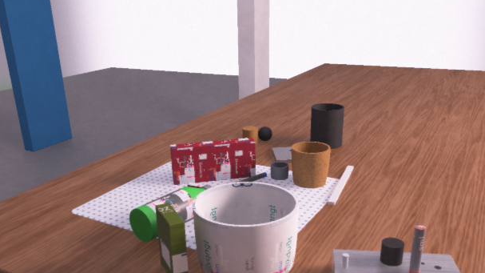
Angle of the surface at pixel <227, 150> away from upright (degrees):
0
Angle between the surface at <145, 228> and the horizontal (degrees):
90
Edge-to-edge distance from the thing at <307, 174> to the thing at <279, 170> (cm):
1
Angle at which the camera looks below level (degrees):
17
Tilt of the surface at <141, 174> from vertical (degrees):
89
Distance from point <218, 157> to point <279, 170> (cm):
12
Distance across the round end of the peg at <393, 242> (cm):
3
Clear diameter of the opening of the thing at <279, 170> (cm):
3
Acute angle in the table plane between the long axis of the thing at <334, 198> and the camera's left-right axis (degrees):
68
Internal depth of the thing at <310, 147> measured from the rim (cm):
6
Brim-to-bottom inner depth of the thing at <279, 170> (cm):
2
